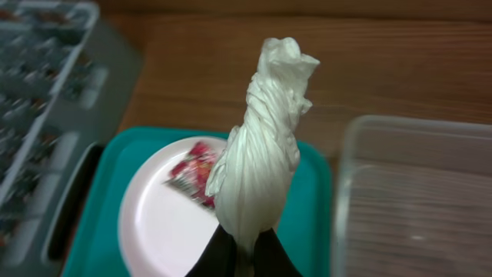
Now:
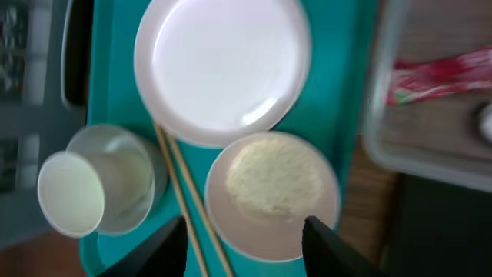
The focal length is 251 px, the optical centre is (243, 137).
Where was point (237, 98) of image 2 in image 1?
hidden
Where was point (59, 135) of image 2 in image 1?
out of view
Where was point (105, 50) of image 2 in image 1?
[99, 206]
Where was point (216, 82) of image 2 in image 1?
[199, 244]
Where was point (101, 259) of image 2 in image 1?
out of view
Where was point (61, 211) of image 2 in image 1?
out of view
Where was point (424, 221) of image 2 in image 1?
out of view
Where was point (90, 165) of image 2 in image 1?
out of view
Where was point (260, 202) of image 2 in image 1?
out of view
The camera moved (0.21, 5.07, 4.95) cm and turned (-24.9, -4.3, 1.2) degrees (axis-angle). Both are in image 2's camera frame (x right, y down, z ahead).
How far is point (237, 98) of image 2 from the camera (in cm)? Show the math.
Same point in image 1: hidden, so can't triangulate
Estimated depth ≈ 26.8 cm
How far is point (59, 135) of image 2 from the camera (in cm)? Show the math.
Same point in image 1: out of view, so can't triangulate
Estimated depth ≈ 30.1 cm
